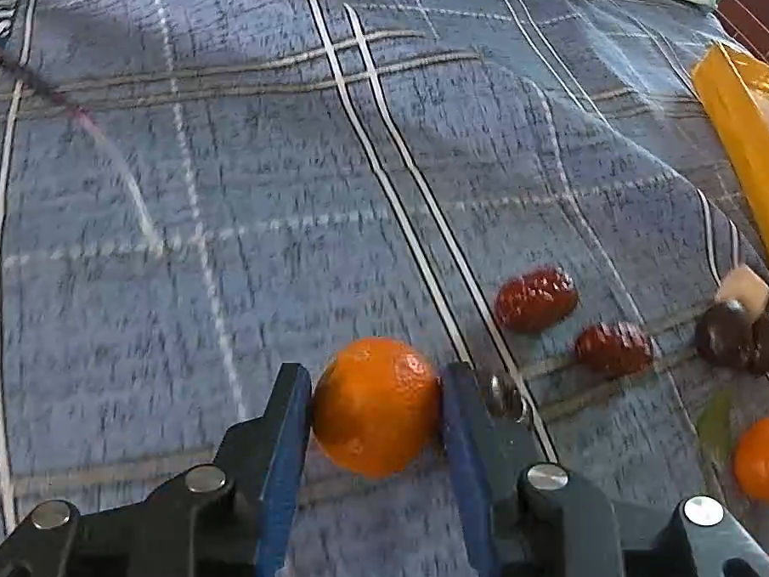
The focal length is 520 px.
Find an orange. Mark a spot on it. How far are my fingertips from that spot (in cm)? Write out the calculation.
Where the fingertips would meet: at (375, 377), depth ≈ 13.1 cm
Orange: at (376, 404), depth ≈ 10.3 cm
Forward = object depth - fingertip depth = 10.3 - 13.1 = -2.8 cm
Right of the fingertips ≈ 0.0 cm
Down from the fingertips ≈ -0.1 cm
Total distance = sqrt(forward^2 + right^2 + down^2) = sqrt((-2.8)^2 + 0.0^2 + (-0.1)^2) = 2.8 cm
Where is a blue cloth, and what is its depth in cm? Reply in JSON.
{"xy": [352, 146], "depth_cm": 20.3}
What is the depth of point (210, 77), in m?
0.206
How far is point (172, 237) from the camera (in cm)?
15.9
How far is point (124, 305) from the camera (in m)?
0.141
